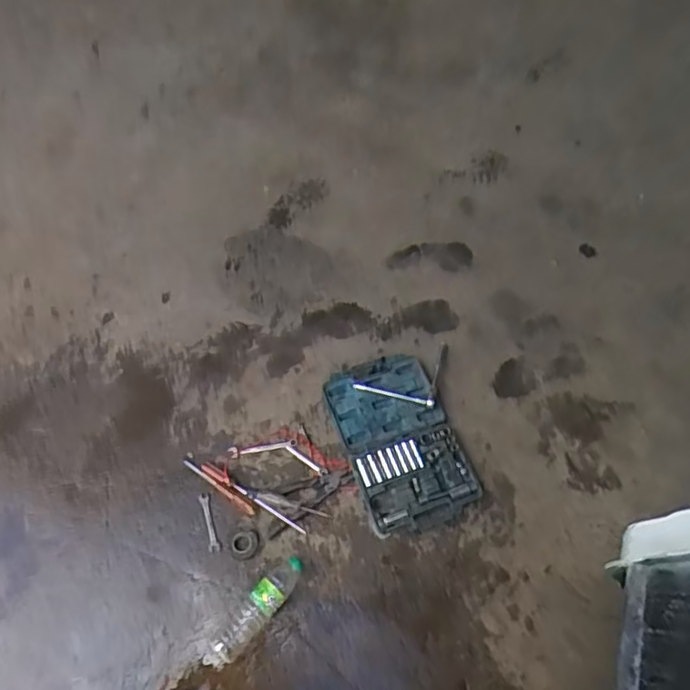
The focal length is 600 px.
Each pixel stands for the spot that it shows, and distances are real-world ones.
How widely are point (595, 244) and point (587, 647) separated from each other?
0.947 m

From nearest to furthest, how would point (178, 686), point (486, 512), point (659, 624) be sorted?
point (659, 624) → point (178, 686) → point (486, 512)

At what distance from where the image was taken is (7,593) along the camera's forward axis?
1.162 metres

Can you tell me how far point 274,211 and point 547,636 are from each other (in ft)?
3.910

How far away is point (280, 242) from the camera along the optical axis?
60.61 inches

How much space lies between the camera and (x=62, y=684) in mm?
1103

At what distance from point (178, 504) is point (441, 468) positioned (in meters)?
0.557

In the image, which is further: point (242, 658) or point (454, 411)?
point (454, 411)

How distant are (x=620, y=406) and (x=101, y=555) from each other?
115.2 cm

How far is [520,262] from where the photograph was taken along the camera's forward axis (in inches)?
60.43

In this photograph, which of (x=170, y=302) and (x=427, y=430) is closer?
(x=427, y=430)

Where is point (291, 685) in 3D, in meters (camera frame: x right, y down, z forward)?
(-0.098, 0.628, 1.111)

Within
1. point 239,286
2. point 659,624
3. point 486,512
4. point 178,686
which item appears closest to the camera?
point 659,624

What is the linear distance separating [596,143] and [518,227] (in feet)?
1.510

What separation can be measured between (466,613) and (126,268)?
3.619 feet

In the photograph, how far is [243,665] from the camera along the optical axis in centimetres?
112.7

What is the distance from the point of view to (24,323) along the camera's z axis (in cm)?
139.3

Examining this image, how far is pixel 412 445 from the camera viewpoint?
4.239 ft

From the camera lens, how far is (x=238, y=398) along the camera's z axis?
54.35 inches

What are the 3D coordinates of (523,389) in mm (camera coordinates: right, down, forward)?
(408, 101, 1375)

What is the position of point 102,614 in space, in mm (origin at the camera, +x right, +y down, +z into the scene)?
(-464, 516, 1153)

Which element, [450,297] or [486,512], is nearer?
[486,512]

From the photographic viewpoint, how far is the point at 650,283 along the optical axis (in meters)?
1.503
